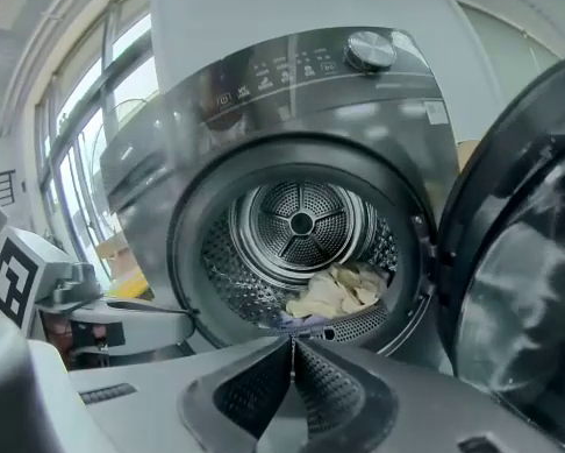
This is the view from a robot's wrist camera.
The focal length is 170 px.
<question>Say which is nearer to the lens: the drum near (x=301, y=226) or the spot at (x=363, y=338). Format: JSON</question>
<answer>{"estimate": "spot at (x=363, y=338)"}</answer>
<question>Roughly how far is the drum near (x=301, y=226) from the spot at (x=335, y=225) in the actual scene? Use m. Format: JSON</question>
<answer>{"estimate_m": 0.140}</answer>
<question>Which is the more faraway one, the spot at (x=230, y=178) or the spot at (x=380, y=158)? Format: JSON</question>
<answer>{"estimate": "spot at (x=230, y=178)"}</answer>
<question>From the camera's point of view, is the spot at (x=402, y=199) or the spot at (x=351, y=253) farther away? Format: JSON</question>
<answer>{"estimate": "spot at (x=351, y=253)"}</answer>
